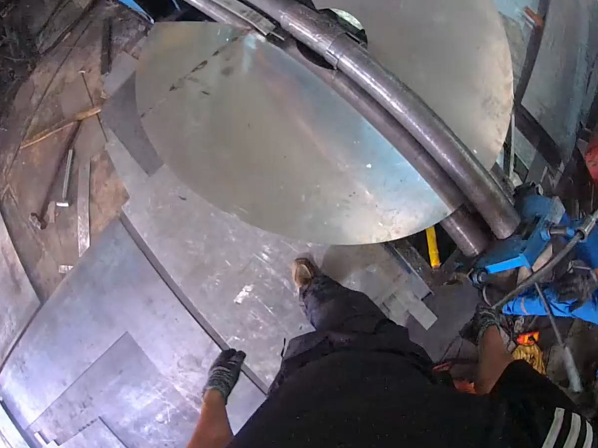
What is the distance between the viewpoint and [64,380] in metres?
1.345

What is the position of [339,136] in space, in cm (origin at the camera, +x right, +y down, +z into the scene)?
(16.1, -33.6, 113.4)

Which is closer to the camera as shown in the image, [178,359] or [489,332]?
[489,332]

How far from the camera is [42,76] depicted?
154.2 cm

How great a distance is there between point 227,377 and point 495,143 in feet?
4.376

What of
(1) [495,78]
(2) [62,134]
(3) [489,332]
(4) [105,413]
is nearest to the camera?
(3) [489,332]

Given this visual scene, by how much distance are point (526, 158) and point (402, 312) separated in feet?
3.873

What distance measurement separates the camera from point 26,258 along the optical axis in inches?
58.43

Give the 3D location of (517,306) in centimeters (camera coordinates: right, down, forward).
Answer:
(116.4, 42.8, 125.4)

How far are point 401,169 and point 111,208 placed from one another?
1472 mm

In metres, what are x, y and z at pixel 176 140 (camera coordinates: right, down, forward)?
(-0.473, -0.331, 1.093)

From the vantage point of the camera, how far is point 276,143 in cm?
110.3

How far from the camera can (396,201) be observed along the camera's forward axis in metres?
1.100

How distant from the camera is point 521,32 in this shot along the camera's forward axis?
1395 millimetres

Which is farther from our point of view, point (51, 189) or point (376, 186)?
point (51, 189)

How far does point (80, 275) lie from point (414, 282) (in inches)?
72.01

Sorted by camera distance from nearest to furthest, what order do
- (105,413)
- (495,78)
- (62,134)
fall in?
(495,78) < (105,413) < (62,134)

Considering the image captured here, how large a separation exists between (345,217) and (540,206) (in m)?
0.840

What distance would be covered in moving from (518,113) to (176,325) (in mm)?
2232

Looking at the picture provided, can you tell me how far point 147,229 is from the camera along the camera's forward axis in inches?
55.14

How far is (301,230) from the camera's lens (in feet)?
3.494

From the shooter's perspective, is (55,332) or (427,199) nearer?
(427,199)

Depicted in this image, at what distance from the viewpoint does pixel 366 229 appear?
1.077 m
